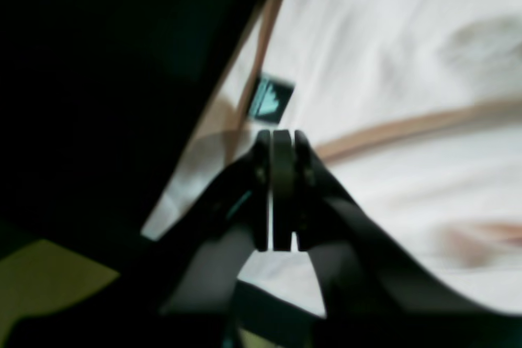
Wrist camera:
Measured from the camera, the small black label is 5.0 in away.
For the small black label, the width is 0.6 in.
